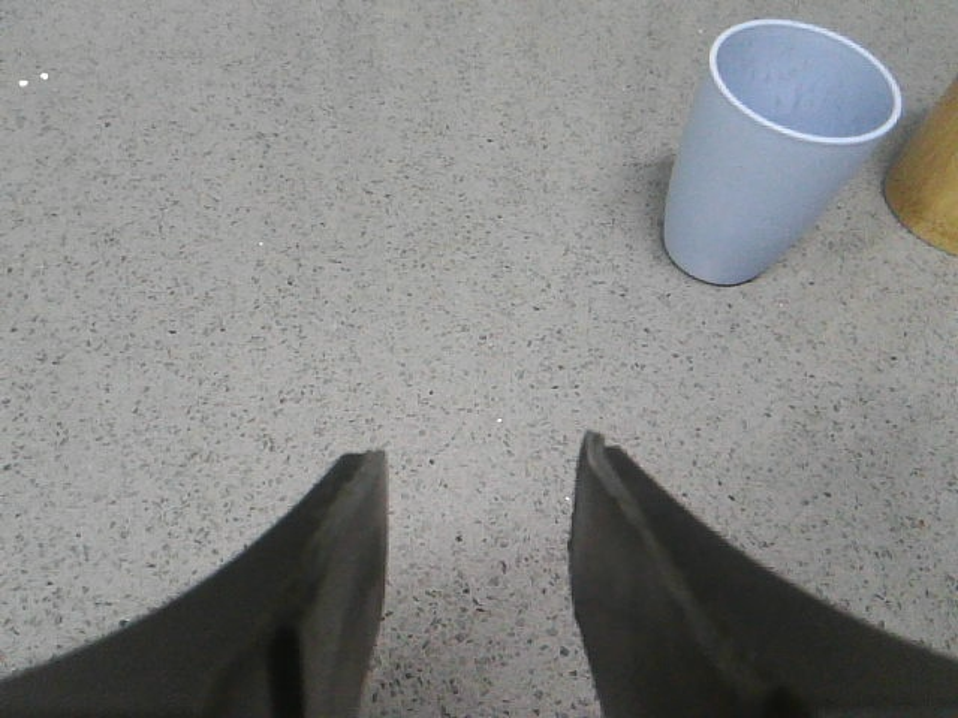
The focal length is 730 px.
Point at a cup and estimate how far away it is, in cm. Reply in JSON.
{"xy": [797, 103], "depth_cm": 33.8}
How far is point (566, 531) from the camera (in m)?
0.290
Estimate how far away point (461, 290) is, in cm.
35.3
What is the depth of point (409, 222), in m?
0.375
